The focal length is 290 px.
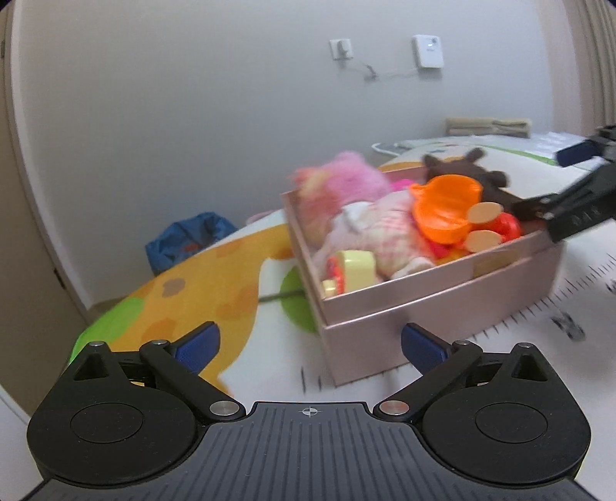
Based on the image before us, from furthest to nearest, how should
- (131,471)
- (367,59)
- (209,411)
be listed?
1. (367,59)
2. (209,411)
3. (131,471)

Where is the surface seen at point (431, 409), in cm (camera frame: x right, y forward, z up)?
(2.9, 5.7, -3.7)

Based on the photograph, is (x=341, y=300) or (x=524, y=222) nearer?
(x=341, y=300)

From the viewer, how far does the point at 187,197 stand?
1103mm

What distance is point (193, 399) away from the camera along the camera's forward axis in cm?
6.3

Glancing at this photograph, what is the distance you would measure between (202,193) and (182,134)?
0.260m

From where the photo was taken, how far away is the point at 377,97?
1040 mm

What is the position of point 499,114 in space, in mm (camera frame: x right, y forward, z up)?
(986, 1117, 725)

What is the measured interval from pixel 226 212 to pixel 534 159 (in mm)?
1090

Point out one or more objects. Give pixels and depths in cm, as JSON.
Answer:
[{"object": "box", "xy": [424, 305], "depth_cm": 14.1}]

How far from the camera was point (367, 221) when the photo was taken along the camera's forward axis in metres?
0.201

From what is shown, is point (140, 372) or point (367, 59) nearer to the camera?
point (140, 372)

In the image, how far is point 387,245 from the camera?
0.194 m

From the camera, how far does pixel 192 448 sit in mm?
46

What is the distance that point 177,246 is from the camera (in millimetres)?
1096

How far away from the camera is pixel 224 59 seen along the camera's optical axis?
88.1cm

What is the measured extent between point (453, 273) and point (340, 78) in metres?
1.107

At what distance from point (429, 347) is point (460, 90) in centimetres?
140.7
